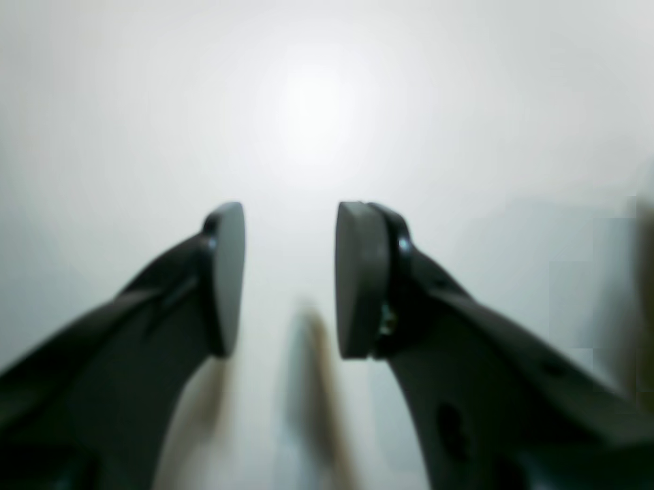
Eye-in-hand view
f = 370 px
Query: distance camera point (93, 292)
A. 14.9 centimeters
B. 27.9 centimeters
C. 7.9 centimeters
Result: A. 14.9 centimeters
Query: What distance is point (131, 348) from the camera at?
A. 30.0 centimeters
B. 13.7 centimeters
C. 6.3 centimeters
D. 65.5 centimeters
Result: C. 6.3 centimeters
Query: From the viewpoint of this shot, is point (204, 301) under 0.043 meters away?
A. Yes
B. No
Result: B. No
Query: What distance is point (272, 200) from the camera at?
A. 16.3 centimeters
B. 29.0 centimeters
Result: A. 16.3 centimeters
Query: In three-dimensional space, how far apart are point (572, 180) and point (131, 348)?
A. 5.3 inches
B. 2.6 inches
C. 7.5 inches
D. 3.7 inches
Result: C. 7.5 inches
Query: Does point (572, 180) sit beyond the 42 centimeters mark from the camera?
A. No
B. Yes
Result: A. No
